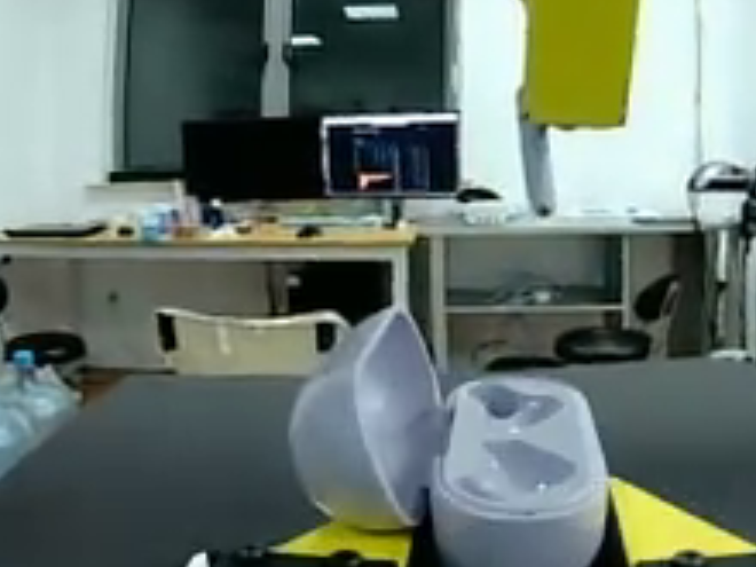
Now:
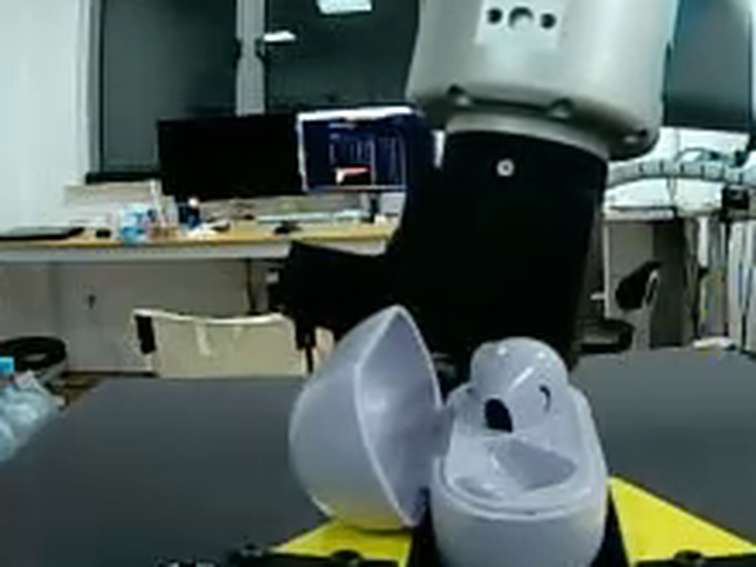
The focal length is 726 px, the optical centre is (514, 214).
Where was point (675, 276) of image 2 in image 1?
[693, 289]
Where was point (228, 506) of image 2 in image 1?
[254, 499]
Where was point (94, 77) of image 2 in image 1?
[120, 76]
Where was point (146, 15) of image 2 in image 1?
[173, 16]
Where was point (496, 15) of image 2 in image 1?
moved
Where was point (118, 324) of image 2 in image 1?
[140, 322]
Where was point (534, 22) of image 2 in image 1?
moved
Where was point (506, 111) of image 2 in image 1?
moved
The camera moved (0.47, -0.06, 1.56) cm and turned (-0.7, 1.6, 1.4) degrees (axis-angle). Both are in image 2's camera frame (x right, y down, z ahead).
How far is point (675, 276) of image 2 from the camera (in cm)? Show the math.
Match in image 1: (693, 289)
Lens distortion: small
Corrected for the turn = (693, 289) rotated by (0.7, -1.6, -1.4) degrees = (673, 275)
Disparity in x = 673 - 675 = -2 px, too small to triangulate
Estimated depth ≈ 256.0 cm
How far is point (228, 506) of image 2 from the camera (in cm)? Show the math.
Match in image 1: (254, 499)
Lens distortion: too large to triangulate
Estimated depth ≈ 41.1 cm
